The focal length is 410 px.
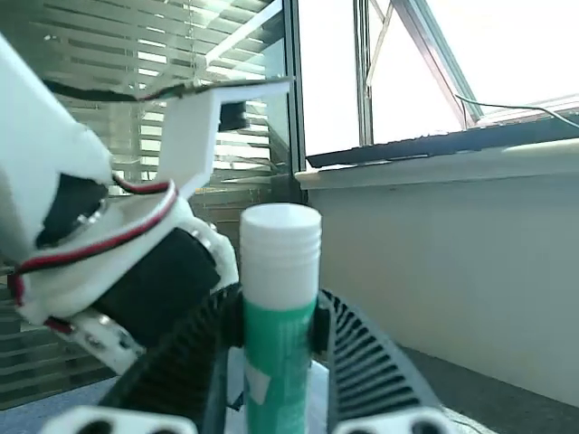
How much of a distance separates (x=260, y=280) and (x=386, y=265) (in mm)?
501

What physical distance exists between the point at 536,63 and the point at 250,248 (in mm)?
867

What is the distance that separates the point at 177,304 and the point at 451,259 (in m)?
0.435

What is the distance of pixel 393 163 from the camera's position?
0.516 metres

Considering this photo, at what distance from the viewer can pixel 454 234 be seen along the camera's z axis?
48.7 centimetres

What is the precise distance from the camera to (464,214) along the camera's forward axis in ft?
1.549

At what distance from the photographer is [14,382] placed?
1.667 feet

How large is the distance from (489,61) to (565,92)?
0.154 meters

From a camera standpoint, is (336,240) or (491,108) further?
(491,108)

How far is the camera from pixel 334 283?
69.5cm

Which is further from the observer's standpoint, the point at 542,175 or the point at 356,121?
the point at 356,121

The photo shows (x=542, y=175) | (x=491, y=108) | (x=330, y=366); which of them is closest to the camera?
(x=330, y=366)

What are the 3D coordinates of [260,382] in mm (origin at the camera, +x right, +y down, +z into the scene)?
(-11, 48, 118)

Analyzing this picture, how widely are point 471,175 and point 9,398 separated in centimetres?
60.7

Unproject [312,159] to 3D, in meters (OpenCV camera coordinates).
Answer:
(0.019, -0.090, 0.633)

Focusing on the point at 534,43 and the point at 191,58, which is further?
the point at 534,43

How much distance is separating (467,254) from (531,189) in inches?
4.17

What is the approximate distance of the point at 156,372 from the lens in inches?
3.43

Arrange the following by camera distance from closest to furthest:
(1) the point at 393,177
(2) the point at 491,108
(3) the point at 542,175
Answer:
(3) the point at 542,175
(1) the point at 393,177
(2) the point at 491,108

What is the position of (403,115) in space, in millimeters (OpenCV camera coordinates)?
(223, -220, 878)

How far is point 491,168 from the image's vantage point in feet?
1.366

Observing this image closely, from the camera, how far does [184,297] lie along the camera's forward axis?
122 millimetres

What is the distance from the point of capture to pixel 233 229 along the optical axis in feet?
2.290
